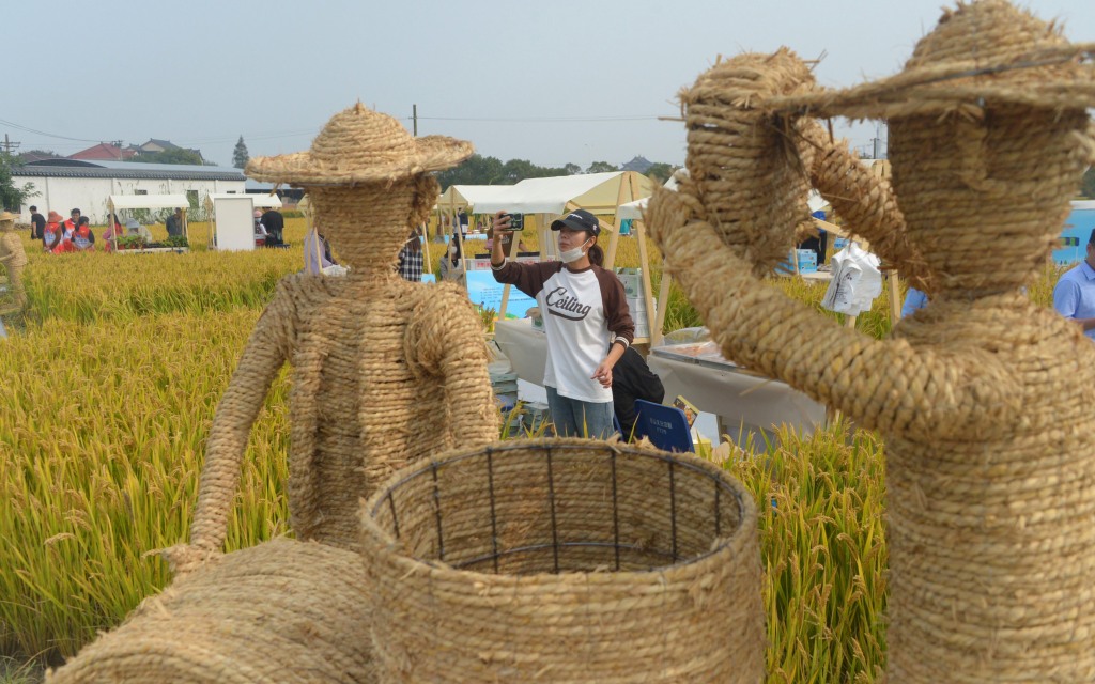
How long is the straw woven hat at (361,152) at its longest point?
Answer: 1.9 feet
